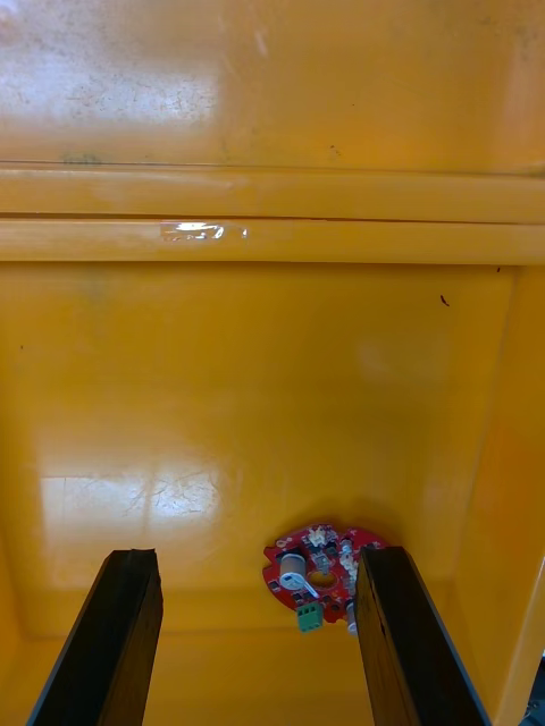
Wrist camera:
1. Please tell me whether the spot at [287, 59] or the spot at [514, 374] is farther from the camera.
The spot at [514, 374].
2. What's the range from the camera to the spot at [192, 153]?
21.1 centimetres.
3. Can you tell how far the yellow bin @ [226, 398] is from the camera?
25.4 centimetres.
